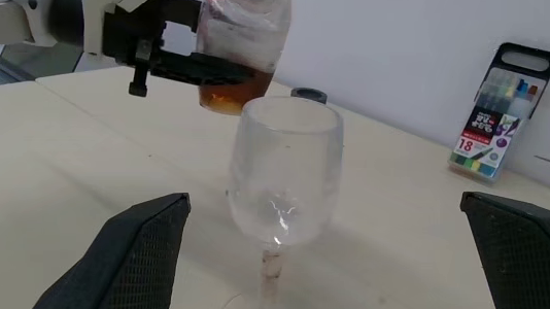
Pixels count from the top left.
[INFO] real length of the marker pack @ x=500, y=112: 19.3 cm.
[INFO] the bottle @ x=242, y=28/the marker pack @ x=500, y=112 closer to camera: The bottle.
